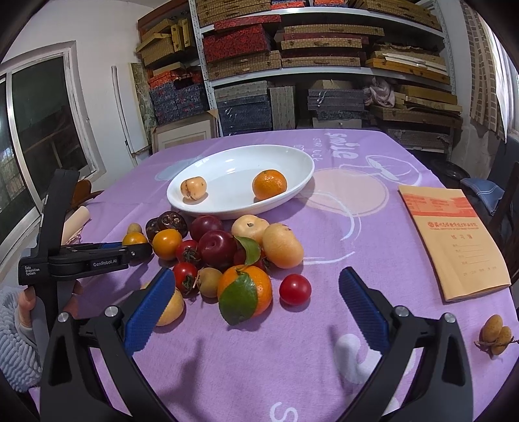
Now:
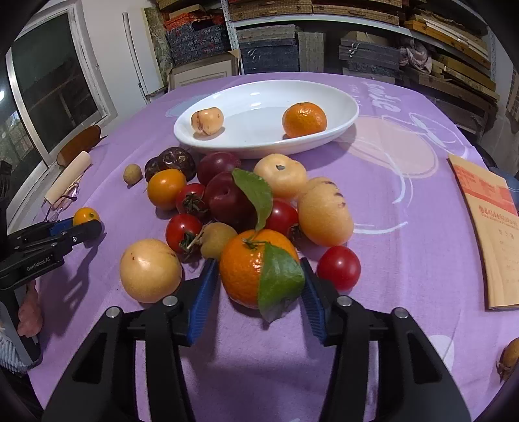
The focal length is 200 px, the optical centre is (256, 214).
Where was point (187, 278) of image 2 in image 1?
[187, 308]
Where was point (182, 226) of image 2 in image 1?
[183, 270]
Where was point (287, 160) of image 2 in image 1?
[255, 219]
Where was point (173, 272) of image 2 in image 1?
[178, 301]
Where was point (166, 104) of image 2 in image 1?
[154, 167]
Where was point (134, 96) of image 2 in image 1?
[121, 154]
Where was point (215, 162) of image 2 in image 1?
[203, 224]
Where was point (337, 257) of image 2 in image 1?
[292, 281]
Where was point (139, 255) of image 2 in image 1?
hidden
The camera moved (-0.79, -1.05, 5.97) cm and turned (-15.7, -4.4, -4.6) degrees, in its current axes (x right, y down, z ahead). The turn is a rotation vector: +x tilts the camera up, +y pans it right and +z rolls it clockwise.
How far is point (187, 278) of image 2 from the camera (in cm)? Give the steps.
In image 1: (187, 308)
Lens distortion: too large to triangulate
Depth by eye ≈ 13.5 cm
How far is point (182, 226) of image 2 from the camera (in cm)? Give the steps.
In image 1: (183, 270)
Lens distortion: too large to triangulate
Depth by eye ≈ 13.2 cm
